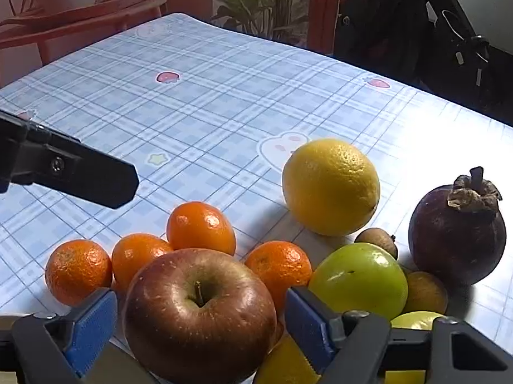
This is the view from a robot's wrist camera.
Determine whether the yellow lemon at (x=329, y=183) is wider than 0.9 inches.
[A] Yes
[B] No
A
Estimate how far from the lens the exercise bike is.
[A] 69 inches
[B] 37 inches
B
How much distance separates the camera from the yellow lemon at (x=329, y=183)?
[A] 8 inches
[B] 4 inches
A
